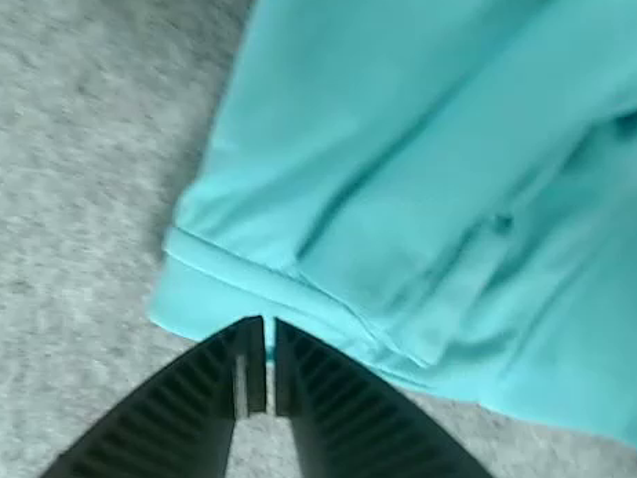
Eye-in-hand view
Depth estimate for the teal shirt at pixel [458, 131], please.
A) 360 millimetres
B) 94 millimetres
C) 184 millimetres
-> C
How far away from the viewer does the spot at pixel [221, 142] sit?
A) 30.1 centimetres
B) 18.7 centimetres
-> B
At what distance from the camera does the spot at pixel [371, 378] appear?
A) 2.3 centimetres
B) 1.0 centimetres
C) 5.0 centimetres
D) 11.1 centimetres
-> D
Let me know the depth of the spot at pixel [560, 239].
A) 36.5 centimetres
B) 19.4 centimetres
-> B
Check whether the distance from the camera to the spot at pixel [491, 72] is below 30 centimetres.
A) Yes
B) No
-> A
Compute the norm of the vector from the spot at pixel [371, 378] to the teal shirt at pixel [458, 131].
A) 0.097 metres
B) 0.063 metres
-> A
